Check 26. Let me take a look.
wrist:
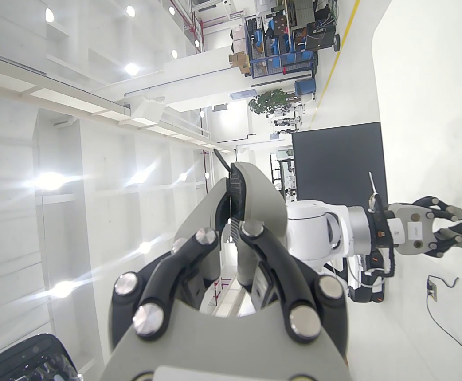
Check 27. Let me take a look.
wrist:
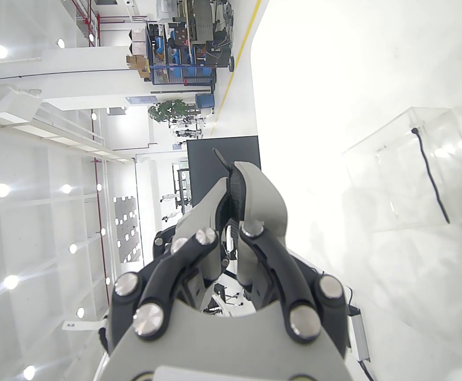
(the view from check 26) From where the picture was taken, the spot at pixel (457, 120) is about 33 centimeters away.
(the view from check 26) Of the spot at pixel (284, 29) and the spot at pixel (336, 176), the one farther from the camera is the spot at pixel (284, 29).
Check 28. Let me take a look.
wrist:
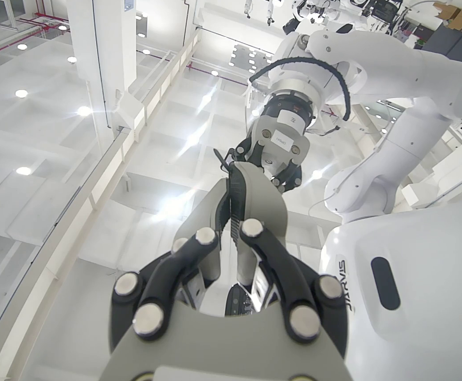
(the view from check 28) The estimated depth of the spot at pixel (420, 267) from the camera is 29 centimeters.
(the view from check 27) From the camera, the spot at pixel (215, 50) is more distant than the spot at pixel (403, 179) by 323 centimeters.
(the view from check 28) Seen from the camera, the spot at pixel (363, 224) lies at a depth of 38 centimeters.
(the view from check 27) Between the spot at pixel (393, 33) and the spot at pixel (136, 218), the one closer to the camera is the spot at pixel (393, 33).
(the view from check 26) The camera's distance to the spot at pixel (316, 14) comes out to 323 centimeters.
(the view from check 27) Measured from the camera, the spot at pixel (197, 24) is 347 centimeters away.
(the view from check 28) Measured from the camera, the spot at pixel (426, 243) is 30 centimeters away.
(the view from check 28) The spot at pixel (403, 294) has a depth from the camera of 28 centimeters.
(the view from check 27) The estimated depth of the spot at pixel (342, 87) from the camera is 29 centimeters.
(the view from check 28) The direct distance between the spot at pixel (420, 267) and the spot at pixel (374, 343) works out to 12 centimeters.
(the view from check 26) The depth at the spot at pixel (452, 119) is 34 centimeters.
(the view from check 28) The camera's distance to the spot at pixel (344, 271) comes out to 35 centimeters.
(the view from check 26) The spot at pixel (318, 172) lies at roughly 169 centimeters from the camera.
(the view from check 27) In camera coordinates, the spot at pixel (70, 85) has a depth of 389 centimeters.
